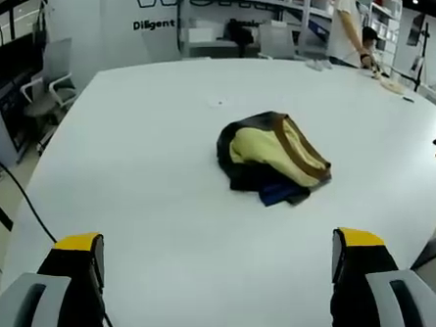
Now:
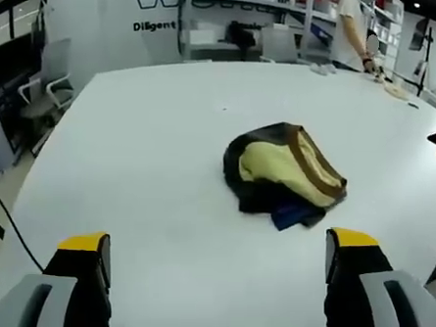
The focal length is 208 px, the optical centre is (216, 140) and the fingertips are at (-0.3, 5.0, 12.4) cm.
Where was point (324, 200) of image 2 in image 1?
[309, 180]
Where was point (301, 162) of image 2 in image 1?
[285, 145]
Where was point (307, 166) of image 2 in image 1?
[291, 150]
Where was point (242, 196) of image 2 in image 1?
[232, 176]
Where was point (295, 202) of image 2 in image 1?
[280, 181]
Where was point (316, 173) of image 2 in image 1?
[300, 156]
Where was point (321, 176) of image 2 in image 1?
[305, 159]
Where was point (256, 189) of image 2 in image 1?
[244, 170]
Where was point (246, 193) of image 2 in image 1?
[236, 173]
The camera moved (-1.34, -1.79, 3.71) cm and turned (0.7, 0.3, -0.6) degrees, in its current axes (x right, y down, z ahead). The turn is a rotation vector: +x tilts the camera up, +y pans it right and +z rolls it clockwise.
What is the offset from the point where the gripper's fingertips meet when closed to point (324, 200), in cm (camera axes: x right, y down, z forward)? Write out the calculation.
Same point in image 1: (309, 180)
Lens distortion: too large to triangulate
Estimated depth ≈ 26.9 cm
Right of the camera ≈ 16.0 cm
Down from the camera ≈ 8.8 cm
From the fingertips = (right, down, depth) - fingertips = (16.0, 8.8, 26.9) - (-0.3, 5.0, 12.4) = (16.3, 3.8, 14.5) cm
Between the fingers? no
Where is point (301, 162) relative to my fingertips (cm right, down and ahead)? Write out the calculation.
Same point in image 1: (285, 145)
Lens distortion: too large to triangulate
Estimated depth ≈ 28.1 cm
Right of the camera ≈ 12.2 cm
Down from the camera ≈ 3.1 cm
From the fingertips = (right, down, depth) - fingertips = (12.2, 3.1, 28.1) - (-0.3, 5.0, 12.4) = (12.5, -1.9, 15.7) cm
Between the fingers? no
